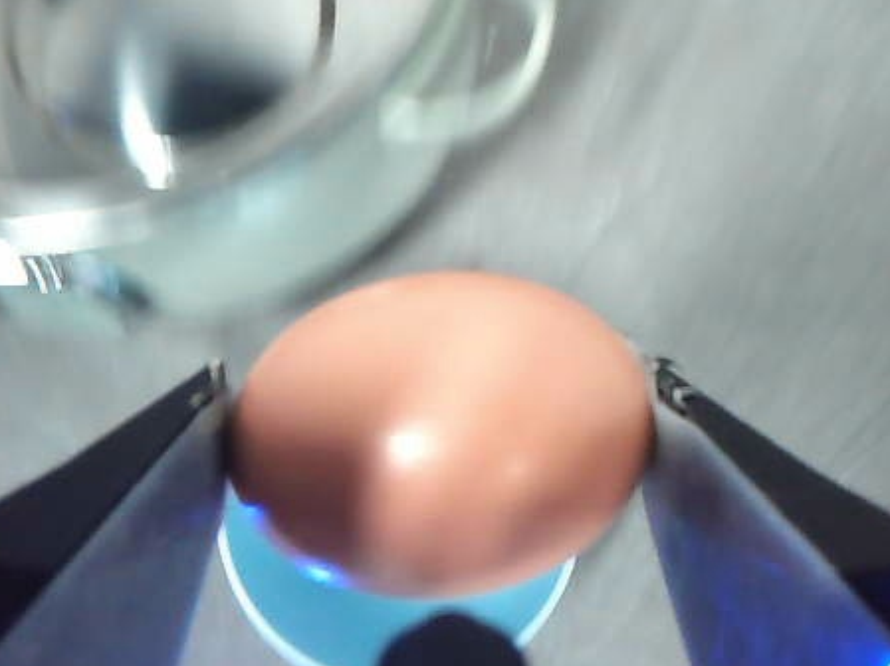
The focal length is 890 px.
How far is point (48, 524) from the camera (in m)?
0.08
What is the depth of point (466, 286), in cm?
12.4
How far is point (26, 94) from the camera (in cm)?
34.8
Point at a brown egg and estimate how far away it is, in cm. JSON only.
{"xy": [443, 433], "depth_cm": 10.7}
